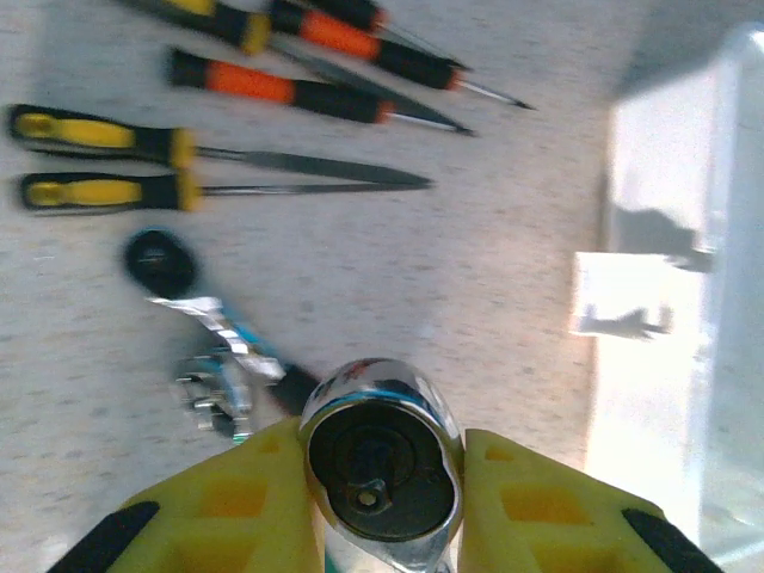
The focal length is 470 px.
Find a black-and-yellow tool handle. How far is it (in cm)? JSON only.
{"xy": [49, 130], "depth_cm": 16.2}
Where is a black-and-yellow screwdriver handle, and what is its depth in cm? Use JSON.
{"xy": [240, 29], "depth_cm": 18.6}
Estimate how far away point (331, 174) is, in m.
0.21
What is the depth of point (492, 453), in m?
0.08
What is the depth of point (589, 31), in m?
0.27
